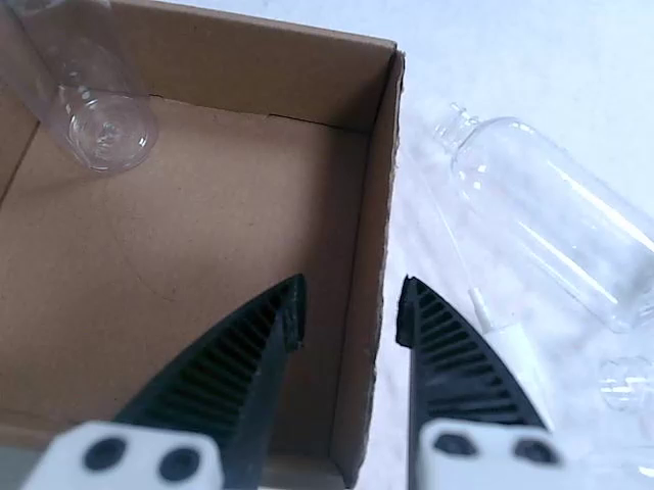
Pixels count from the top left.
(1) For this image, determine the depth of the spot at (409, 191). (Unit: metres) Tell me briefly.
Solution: Somewhere near 0.216 meters.
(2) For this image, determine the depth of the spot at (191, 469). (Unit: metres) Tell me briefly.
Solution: Somewhere near 0.072 meters.
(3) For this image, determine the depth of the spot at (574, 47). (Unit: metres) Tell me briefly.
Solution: Somewhere near 0.266 meters.
